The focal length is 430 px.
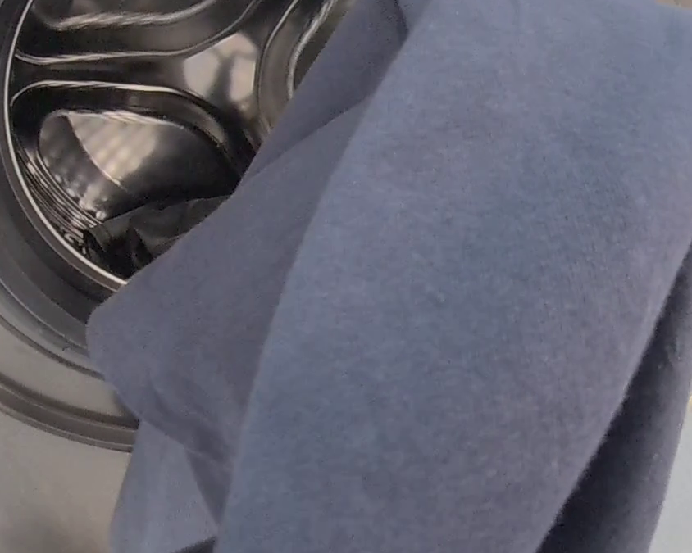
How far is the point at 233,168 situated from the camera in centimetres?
51.7

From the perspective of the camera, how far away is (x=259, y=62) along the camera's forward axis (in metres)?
0.452

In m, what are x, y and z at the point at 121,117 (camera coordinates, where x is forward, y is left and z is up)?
(0.458, 0.254, 0.170)

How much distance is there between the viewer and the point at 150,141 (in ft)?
1.574

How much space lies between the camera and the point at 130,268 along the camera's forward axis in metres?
0.356

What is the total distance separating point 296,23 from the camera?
0.442 meters

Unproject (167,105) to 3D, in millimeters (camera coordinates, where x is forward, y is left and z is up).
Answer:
(461, 202, 183)

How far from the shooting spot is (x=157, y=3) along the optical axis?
396 millimetres

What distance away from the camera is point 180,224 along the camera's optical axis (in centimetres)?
35.7

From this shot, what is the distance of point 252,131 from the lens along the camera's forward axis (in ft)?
1.654

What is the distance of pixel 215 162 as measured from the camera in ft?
1.670
